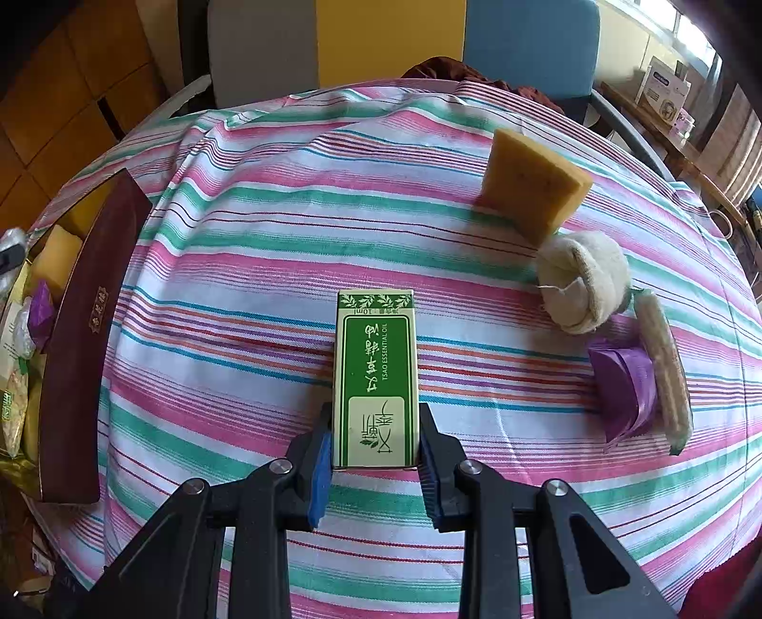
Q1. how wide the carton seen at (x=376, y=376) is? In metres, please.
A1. 0.030 metres.

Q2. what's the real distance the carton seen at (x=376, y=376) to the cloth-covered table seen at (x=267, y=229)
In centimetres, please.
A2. 13.6 centimetres.

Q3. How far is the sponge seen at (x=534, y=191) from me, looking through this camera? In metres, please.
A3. 0.154 metres.

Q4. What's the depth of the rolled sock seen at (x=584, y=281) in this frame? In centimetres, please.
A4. 11.9 centimetres.

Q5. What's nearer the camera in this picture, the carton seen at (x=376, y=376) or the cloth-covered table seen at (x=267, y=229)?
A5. The carton.

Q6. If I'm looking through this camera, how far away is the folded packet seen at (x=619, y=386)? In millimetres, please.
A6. 113 millimetres.

